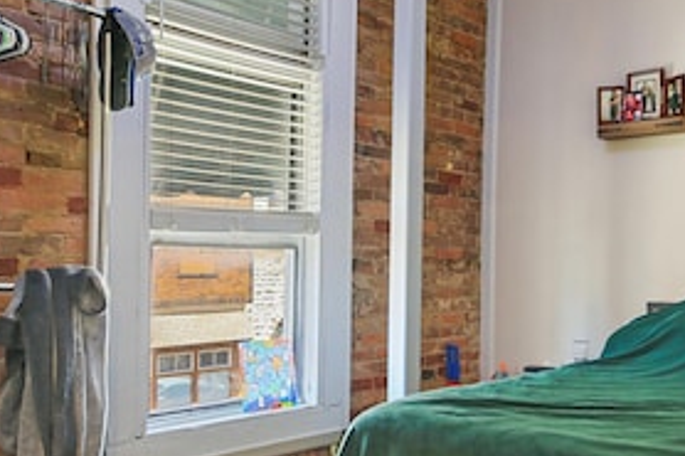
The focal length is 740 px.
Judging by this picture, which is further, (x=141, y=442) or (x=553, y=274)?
(x=553, y=274)

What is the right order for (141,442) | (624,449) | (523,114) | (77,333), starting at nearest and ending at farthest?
(624,449)
(77,333)
(141,442)
(523,114)

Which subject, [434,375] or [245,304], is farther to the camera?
[434,375]

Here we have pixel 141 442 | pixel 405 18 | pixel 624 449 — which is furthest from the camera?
pixel 405 18

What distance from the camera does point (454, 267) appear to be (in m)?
3.96

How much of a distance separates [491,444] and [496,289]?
2628 millimetres

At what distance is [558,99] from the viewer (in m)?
3.84

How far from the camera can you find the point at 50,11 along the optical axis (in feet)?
8.57

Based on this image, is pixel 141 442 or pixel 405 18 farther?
pixel 405 18

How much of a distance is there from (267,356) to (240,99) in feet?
3.63

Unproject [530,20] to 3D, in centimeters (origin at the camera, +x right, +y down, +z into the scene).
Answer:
(105, -114, 398)

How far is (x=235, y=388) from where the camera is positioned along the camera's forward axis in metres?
3.18

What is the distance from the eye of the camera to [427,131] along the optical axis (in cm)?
383

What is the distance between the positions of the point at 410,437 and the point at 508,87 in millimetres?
2834

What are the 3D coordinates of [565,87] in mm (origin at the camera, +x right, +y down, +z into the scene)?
(1194, -743, 3808)

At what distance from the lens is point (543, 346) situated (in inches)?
152

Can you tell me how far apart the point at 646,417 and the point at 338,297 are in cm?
183

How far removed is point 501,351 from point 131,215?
2.21 meters

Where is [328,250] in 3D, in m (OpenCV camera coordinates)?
(-0.04, 0.10, 3.35)

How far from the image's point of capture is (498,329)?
13.3 ft

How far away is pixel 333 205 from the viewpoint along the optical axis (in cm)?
337

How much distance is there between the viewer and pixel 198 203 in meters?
3.00

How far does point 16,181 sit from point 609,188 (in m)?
2.62
